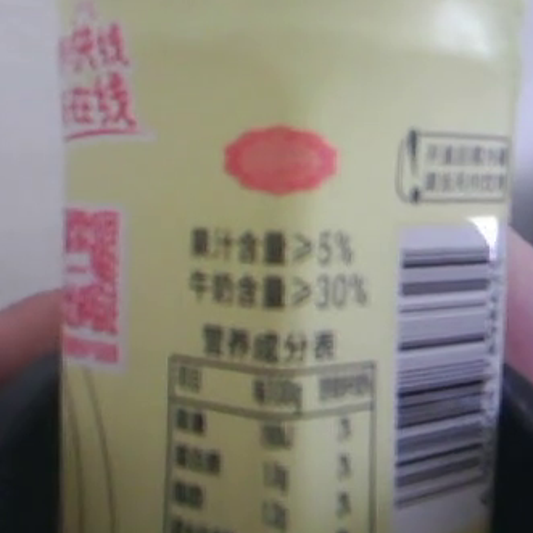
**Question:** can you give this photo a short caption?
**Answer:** a close-up of a yellow drink bottle with chinese text, a nutrition table and a barcode.

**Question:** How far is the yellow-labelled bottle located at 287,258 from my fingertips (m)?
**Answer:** 0.051

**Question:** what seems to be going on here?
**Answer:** it looks like someone or something is holding a packaged item up close so its label faces the camera.

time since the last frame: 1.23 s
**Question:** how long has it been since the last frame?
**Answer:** it's been 1.23 s since the last frame.

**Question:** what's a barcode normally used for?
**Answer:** it's scanned to identify a product, usually at a checkout or for tracking stock.

